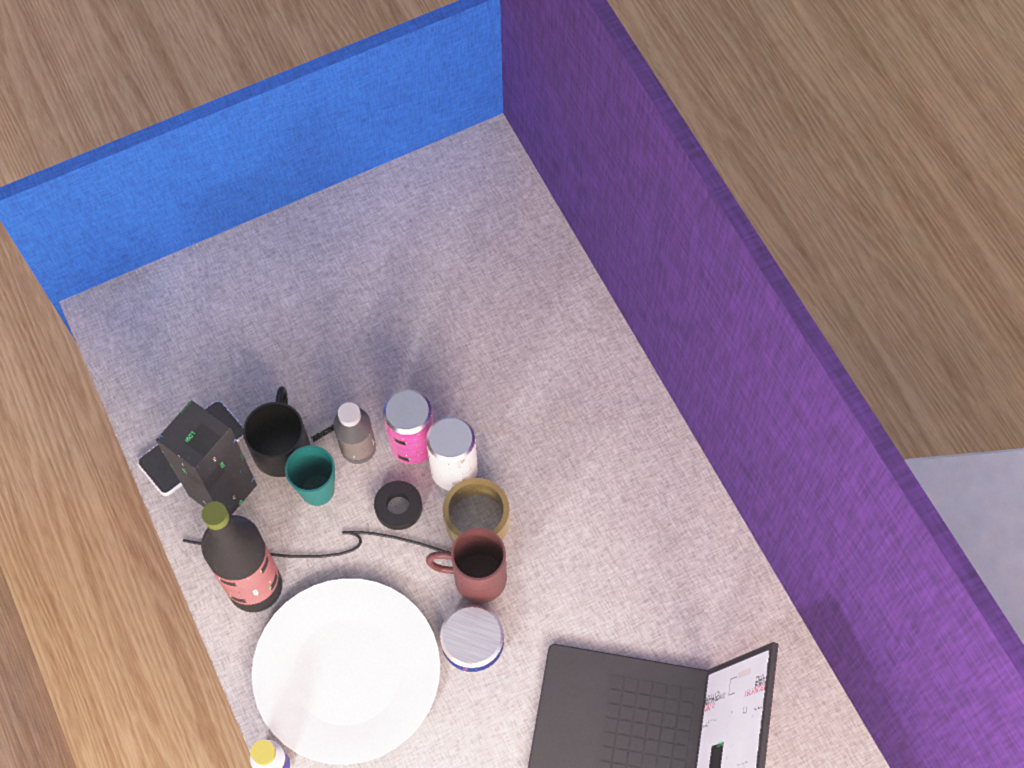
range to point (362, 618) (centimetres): 209
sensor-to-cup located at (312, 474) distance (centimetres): 217
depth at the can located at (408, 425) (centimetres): 208
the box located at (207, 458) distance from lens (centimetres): 197
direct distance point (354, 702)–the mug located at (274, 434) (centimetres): 41
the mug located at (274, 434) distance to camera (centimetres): 220
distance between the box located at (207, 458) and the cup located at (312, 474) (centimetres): 23
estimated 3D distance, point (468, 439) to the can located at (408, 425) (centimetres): 8
